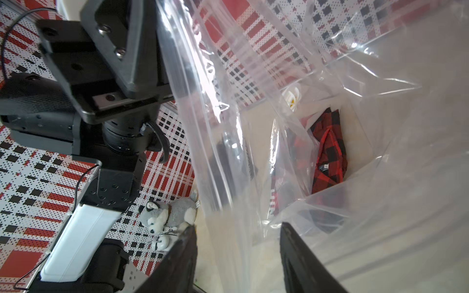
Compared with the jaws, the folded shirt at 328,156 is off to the right.
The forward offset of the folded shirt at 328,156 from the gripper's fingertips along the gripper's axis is 12.1 in.
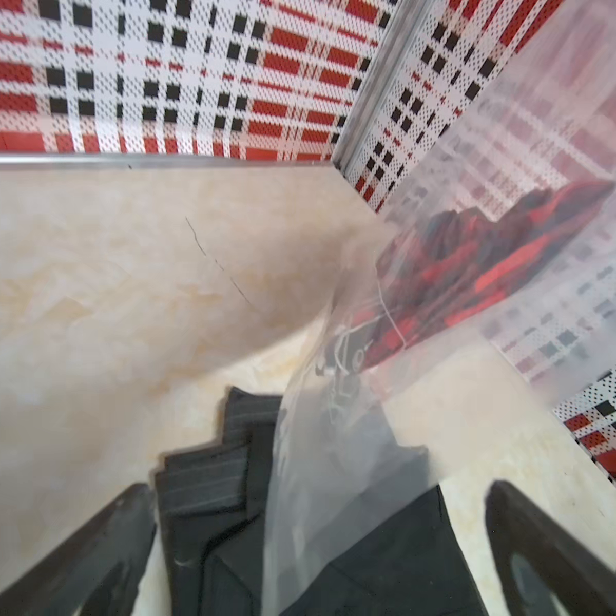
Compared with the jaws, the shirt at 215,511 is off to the left.
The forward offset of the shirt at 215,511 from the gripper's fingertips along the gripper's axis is 4.2 in.
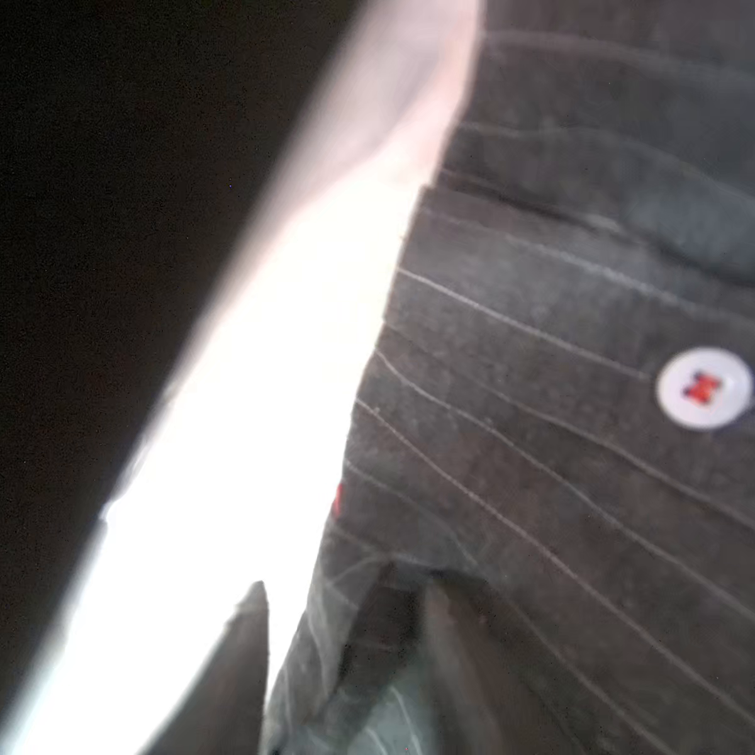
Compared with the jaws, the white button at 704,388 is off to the right.
